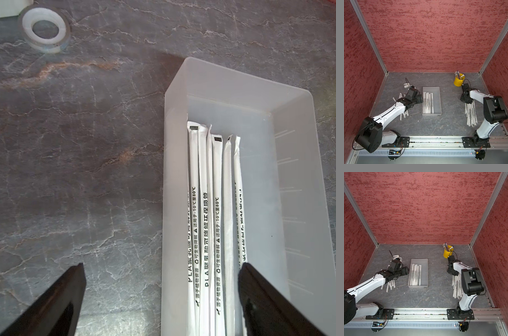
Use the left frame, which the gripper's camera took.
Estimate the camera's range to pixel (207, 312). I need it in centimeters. approx. 19.5 centimeters
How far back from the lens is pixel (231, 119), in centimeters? approx. 25.7 centimeters
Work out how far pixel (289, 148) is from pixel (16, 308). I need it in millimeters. approx. 330 millimeters
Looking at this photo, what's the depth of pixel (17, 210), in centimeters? approx. 16.0 centimeters
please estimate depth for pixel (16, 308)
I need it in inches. approx. 5.9 inches
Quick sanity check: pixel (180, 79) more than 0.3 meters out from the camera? nope
